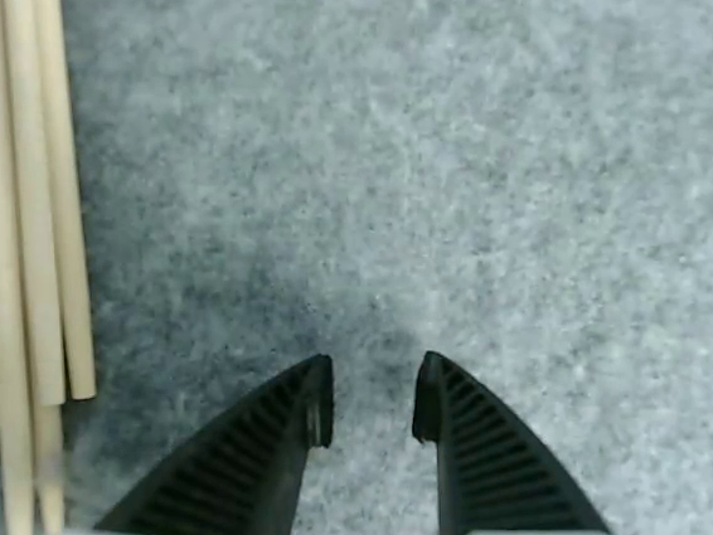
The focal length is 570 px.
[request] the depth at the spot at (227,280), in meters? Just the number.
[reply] 0.132
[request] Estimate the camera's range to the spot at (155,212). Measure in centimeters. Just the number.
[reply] 13.2
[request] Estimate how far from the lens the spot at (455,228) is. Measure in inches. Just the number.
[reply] 5.3
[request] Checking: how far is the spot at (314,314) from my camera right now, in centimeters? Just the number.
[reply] 13.3
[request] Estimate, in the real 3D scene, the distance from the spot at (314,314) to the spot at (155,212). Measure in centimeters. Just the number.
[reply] 4.3
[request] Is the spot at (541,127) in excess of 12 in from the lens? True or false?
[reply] false
